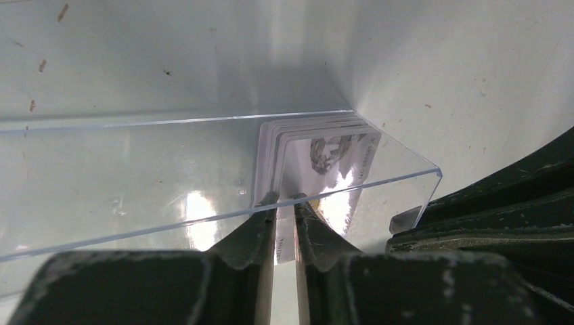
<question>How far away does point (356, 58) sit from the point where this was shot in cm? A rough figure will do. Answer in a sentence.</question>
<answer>The z-distance from the camera to point (356, 58) is 15cm.</answer>
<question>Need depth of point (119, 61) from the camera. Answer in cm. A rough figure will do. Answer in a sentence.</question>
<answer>The image puts point (119, 61) at a depth of 11cm.</answer>
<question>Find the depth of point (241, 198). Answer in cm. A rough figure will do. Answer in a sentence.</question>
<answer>The distance from the camera to point (241, 198) is 17cm.</answer>
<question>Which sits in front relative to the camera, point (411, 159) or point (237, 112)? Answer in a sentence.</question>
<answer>Of point (411, 159) and point (237, 112), the shallower in depth is point (237, 112).</answer>
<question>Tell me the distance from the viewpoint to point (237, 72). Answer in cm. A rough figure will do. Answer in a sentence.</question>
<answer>The z-distance from the camera to point (237, 72) is 13cm.</answer>
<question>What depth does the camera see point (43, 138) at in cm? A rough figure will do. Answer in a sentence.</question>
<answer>The distance from the camera to point (43, 138) is 11cm.</answer>
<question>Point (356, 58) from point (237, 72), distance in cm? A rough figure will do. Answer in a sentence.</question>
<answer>The distance of point (356, 58) from point (237, 72) is about 6cm.</answer>
